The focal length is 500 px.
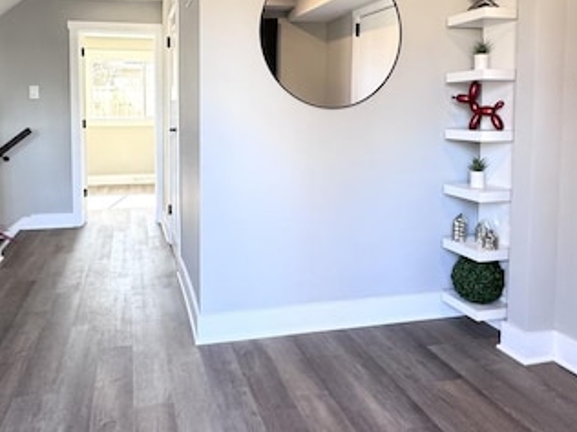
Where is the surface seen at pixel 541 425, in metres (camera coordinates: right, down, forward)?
(0.96, 0.78, 2.15)

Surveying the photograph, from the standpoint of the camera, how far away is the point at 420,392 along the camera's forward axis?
7.66 feet

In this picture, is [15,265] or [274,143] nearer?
[274,143]

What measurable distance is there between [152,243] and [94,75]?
3879 millimetres

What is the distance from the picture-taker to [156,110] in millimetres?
5141

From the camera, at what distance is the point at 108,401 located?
2145 millimetres

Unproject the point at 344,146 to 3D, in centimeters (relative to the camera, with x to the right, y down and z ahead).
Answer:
(29, -39, 269)

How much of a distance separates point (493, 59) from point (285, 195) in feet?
4.45

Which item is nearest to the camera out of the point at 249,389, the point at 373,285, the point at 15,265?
the point at 249,389

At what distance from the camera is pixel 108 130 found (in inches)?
283

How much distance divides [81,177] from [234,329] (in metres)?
3.01

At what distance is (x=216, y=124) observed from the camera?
96.4 inches

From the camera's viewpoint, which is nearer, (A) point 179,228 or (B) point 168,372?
(B) point 168,372

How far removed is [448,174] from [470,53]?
2.28ft

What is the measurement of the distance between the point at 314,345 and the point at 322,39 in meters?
1.59

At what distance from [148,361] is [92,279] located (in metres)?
1.27

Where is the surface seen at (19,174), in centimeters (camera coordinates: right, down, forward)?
(-266, -42, 469)

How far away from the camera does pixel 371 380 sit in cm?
242

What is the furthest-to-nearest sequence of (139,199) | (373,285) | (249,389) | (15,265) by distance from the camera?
(139,199) > (15,265) > (373,285) > (249,389)

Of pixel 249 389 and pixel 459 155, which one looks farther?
pixel 459 155

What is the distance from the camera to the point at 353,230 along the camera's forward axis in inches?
110

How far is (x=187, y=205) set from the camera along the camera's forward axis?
3187 mm

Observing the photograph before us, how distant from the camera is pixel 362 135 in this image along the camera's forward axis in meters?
2.71
